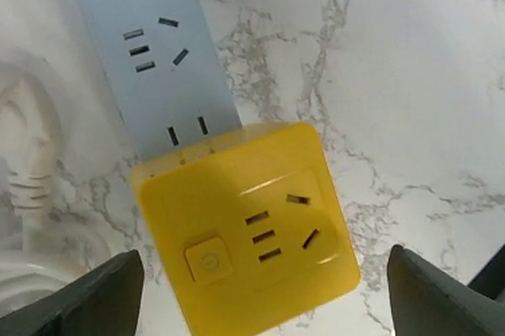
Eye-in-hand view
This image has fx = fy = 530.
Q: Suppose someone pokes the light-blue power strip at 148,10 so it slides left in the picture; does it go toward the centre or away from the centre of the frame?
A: Away from the centre.
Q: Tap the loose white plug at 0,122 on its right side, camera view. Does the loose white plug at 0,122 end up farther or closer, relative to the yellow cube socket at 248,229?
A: Farther.
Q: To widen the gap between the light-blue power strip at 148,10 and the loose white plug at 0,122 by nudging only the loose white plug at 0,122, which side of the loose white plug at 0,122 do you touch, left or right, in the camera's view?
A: Right.
